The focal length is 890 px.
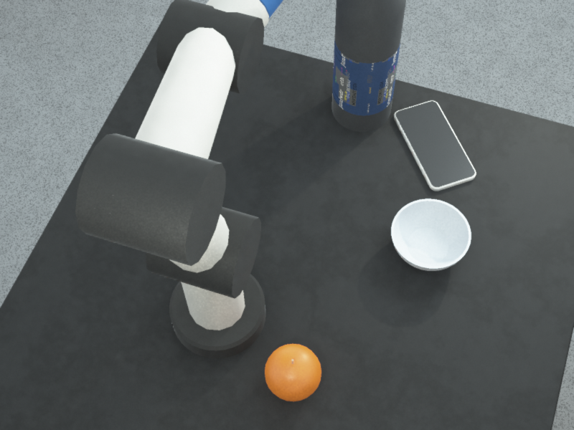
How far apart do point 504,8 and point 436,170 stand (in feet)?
4.60

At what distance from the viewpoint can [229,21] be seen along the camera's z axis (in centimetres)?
102.8

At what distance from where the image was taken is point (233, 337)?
43.78 inches

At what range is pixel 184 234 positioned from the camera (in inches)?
29.01

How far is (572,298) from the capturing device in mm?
1169

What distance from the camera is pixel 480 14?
249.3 cm

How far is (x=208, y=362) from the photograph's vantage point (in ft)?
3.72

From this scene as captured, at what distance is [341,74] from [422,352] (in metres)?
0.39

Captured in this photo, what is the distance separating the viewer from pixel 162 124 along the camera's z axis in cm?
82.8

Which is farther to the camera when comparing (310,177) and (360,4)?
(310,177)

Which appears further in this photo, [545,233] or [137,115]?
[137,115]

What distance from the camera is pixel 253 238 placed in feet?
3.26

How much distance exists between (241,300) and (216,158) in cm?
27.0

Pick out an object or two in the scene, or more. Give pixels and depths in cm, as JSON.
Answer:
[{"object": "bowl", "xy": [430, 234], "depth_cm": 121.5}]

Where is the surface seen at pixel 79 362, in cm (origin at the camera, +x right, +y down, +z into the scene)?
(-26.4, 18.7, 113.6)

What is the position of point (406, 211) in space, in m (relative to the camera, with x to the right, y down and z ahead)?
(0.161, -0.005, 1.202)

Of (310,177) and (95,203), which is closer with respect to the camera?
(95,203)

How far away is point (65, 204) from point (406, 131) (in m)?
0.50
